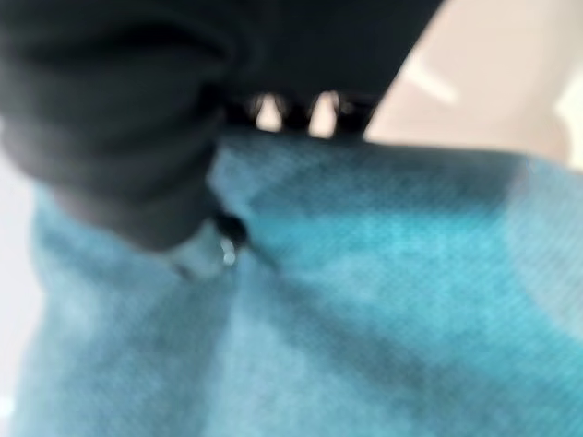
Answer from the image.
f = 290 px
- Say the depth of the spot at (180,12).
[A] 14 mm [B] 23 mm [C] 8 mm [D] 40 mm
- D
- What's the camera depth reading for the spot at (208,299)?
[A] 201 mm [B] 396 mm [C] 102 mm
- C
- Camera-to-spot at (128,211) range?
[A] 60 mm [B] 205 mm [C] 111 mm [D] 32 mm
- A
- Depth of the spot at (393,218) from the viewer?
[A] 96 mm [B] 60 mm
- A
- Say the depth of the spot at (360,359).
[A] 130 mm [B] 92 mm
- B
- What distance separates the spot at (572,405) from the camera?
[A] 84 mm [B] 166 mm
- A
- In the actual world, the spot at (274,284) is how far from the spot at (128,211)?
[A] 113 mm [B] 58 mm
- B
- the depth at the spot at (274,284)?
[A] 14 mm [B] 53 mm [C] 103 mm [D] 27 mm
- C
